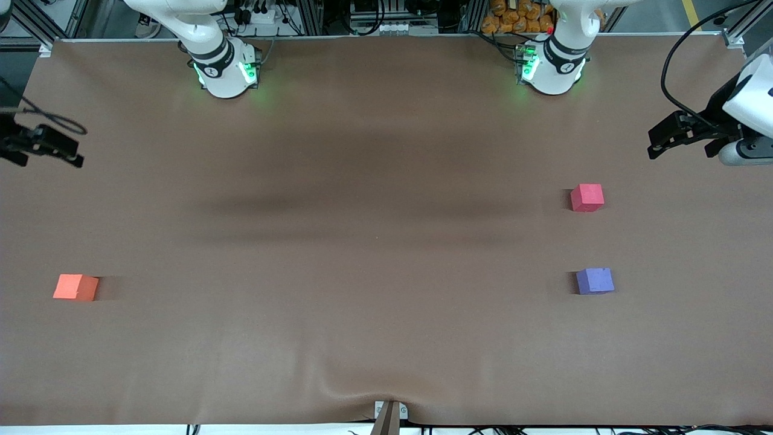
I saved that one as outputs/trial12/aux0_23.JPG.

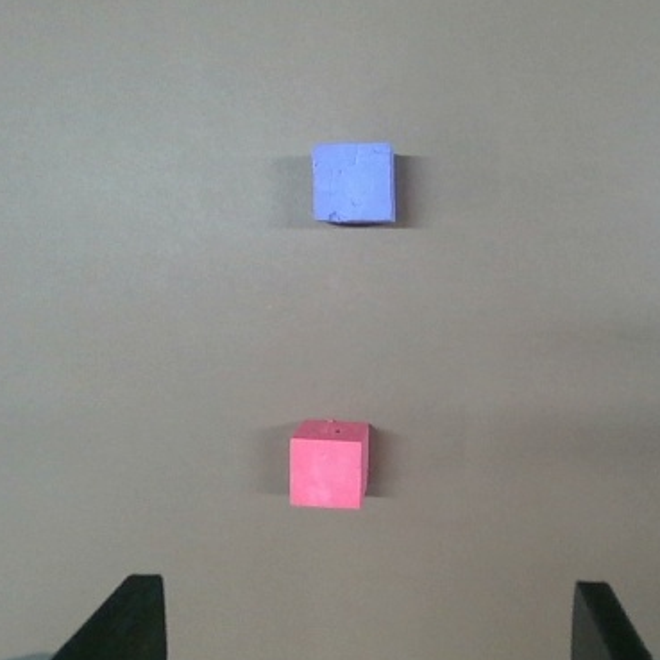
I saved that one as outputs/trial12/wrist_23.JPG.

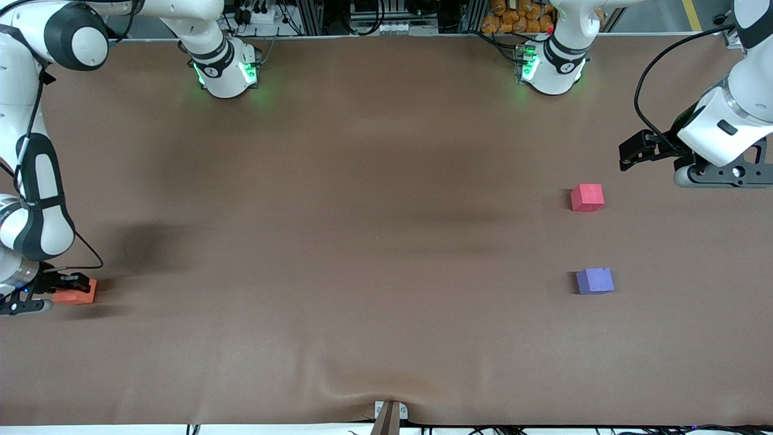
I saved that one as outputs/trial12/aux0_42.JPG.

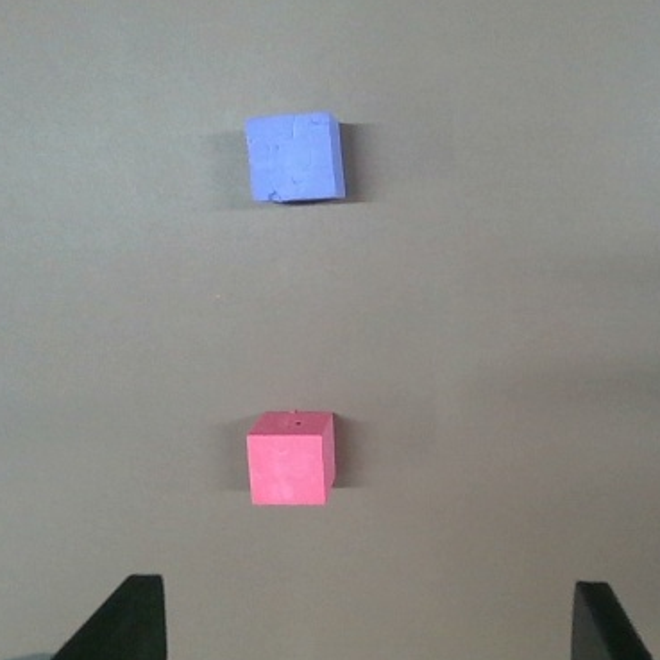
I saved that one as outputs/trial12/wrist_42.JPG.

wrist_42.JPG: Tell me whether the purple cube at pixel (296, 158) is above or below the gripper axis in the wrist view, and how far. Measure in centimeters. 17.6 cm up
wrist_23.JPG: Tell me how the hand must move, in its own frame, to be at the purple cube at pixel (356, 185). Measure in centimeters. 3.5 cm to the left, then 16.4 cm up, then 39.3 cm forward
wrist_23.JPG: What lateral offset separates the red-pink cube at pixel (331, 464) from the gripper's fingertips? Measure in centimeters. 5.8 cm to the left
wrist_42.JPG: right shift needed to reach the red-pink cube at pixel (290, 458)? no
